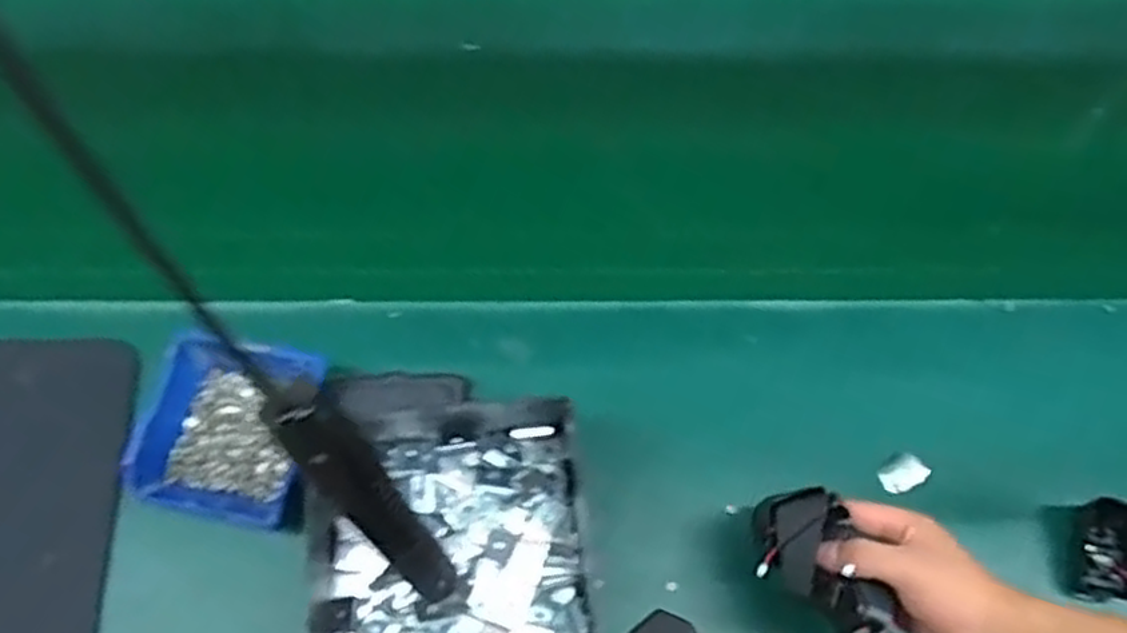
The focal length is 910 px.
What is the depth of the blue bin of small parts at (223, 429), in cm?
67.3
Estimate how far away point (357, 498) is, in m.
0.52
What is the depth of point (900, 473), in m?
0.69
